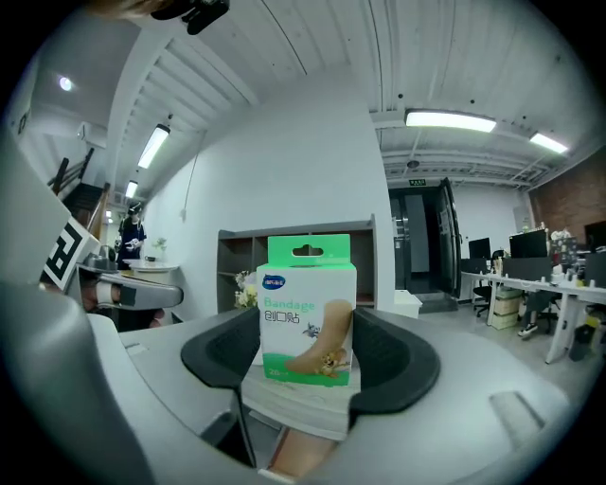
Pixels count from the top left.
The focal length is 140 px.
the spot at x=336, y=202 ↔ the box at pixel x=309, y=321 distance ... 65.7 cm
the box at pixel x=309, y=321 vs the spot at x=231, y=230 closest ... The box at pixel x=309, y=321
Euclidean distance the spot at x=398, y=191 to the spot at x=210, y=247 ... 378.5 cm
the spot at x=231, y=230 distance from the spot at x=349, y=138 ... 96.0 cm
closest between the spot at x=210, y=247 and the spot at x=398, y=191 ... The spot at x=210, y=247
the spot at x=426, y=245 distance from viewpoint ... 263.2 cm
